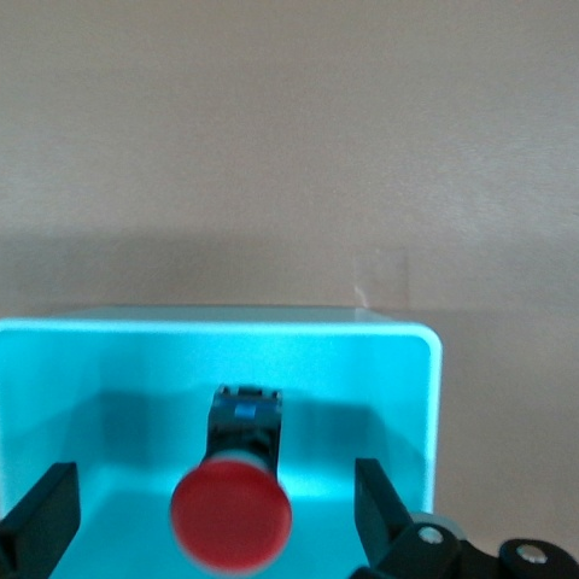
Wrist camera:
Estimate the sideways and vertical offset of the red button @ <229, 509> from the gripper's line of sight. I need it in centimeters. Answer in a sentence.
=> Shift it 0.5 centimeters to the right and 0.0 centimeters down.
